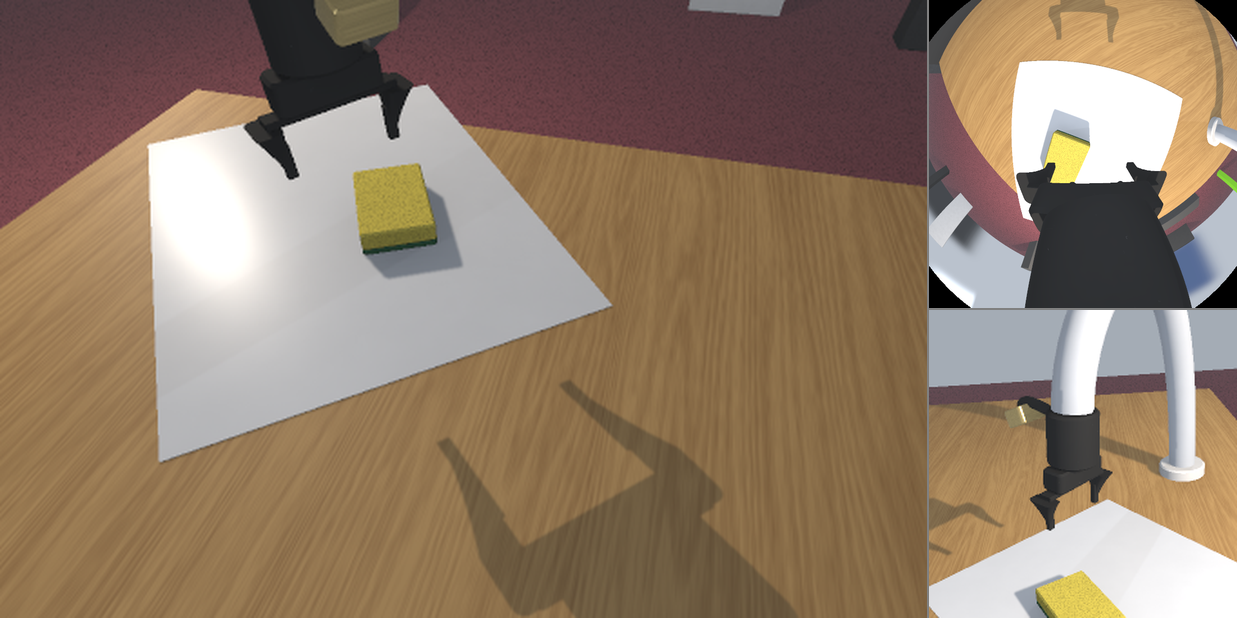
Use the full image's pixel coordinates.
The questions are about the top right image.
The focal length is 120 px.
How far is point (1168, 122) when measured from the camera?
0.209m

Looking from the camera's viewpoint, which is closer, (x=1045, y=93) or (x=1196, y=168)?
(x=1045, y=93)

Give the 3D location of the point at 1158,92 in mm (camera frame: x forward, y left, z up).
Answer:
(187, -155, 128)

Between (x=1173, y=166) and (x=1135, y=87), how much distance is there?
22.1cm

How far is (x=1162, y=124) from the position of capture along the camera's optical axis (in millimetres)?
213

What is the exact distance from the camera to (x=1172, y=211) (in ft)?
3.047

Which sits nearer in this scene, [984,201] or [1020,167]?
[1020,167]

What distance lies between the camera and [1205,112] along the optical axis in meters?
0.185

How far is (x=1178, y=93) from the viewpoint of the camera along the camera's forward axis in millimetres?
182

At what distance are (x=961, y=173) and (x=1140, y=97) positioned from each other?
9.433 ft

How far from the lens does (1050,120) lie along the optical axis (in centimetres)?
22.3

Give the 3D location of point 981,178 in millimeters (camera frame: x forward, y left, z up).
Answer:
(1430, 1703, -418)

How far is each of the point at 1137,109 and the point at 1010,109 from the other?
267mm

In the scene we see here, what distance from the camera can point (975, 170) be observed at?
137.0cm

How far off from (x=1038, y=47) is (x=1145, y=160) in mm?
343

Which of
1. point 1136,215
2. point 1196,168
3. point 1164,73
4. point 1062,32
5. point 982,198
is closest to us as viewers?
point 1136,215

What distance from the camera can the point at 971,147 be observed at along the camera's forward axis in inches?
47.84
